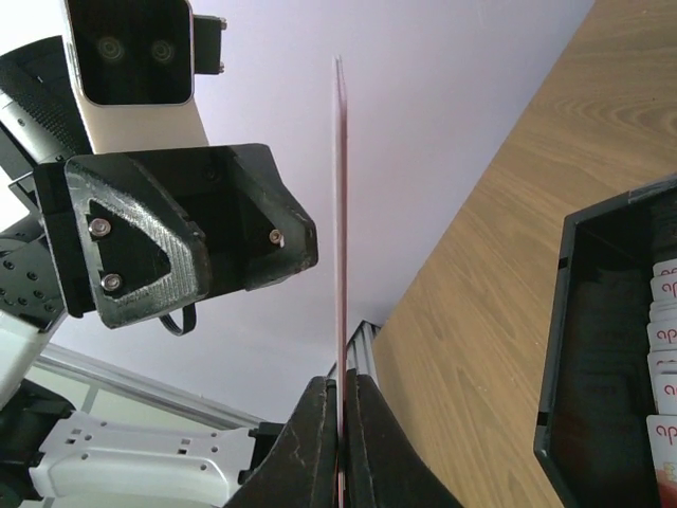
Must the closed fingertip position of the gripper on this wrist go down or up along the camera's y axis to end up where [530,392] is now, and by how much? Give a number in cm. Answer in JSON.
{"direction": "down", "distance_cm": 7.4}

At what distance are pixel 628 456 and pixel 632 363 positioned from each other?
0.164ft

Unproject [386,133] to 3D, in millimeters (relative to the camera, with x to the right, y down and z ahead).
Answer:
(65, -170, 577)

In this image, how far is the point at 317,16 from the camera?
51.4 centimetres

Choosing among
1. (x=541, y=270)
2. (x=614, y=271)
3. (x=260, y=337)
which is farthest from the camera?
(x=260, y=337)

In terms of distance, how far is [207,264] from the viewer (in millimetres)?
112

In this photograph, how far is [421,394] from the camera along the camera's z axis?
1.520 feet

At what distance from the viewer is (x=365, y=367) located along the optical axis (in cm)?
63.6

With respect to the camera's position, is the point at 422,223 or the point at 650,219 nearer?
the point at 650,219

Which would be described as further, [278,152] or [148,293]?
[278,152]

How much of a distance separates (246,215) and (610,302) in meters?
0.210

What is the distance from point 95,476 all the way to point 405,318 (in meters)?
0.396

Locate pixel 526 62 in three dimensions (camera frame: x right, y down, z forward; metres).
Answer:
(0.247, -0.256, 0.545)

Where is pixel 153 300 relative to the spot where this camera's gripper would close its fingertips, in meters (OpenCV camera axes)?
(-0.061, -0.019, 0.038)

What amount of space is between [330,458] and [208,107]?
0.569 m

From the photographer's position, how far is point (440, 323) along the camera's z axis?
49.3 cm

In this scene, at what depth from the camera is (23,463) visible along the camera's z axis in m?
0.357

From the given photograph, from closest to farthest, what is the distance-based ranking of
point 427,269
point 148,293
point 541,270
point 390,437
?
point 390,437 < point 148,293 < point 541,270 < point 427,269

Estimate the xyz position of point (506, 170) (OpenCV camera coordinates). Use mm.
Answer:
(203, -104, 505)

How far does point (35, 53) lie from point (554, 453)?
31.6 cm

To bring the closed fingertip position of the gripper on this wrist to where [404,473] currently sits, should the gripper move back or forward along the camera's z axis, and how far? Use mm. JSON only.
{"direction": "back", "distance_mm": 40}

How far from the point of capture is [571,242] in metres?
0.240

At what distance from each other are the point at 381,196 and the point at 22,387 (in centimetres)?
48.4

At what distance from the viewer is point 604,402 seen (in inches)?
8.52

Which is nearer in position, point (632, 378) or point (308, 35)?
point (632, 378)

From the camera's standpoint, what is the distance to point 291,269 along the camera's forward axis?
14.8 centimetres

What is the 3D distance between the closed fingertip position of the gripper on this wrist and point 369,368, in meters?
0.542
